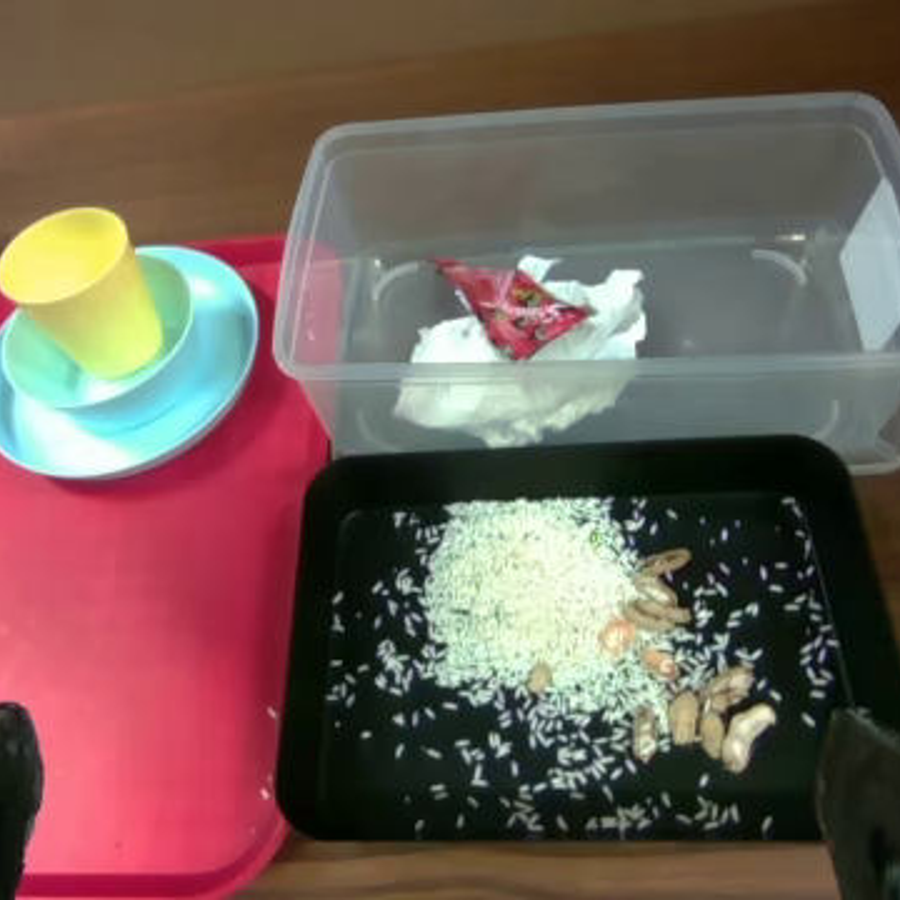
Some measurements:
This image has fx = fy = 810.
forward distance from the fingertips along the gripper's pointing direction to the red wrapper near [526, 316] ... 36.6 centimeters
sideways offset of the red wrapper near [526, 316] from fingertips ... 5.2 centimeters to the right
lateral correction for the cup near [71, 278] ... Left
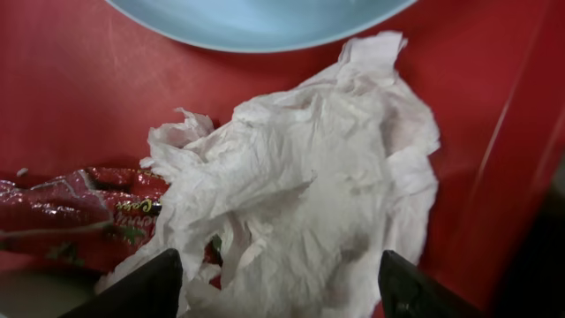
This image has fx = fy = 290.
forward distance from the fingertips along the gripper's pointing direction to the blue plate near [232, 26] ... 5.9 centimeters
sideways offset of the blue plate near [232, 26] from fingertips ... 2.0 centimeters to the left
